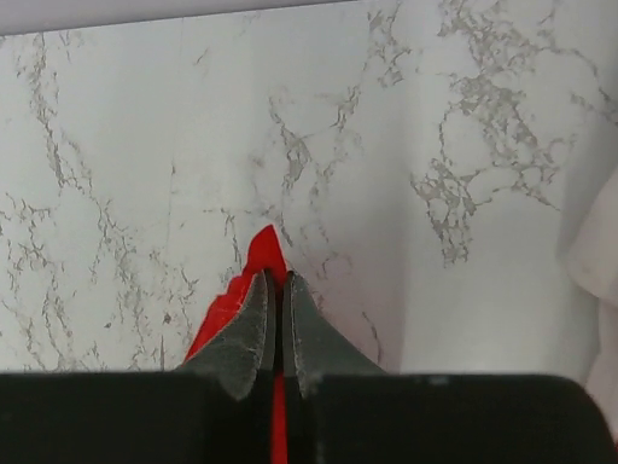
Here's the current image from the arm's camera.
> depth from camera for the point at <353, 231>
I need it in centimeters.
Approximately 24 cm.
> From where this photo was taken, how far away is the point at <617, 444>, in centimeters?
Approximately 17 cm.
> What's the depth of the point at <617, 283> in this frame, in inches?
Approximately 7 in.
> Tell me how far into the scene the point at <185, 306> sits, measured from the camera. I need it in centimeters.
Approximately 26 cm.
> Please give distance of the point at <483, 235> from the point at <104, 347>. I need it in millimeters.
Approximately 212 mm.
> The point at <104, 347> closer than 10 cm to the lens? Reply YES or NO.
NO.
